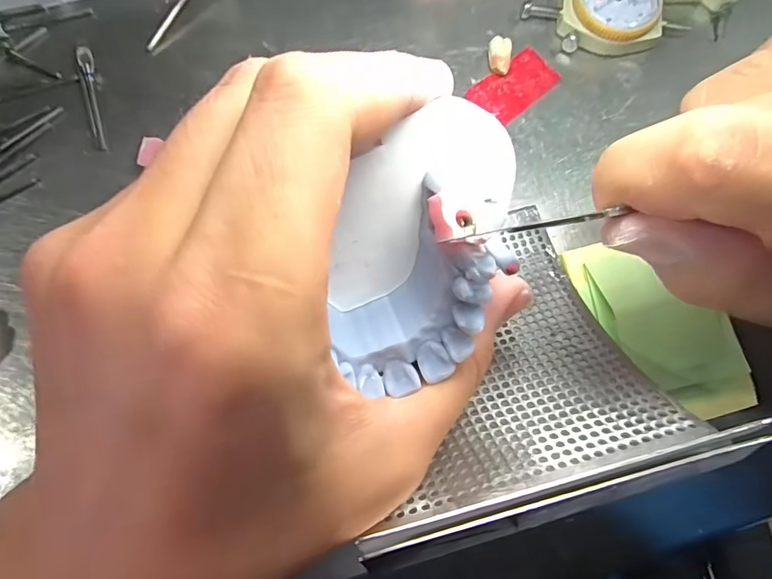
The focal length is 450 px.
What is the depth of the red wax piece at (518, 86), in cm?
19.9
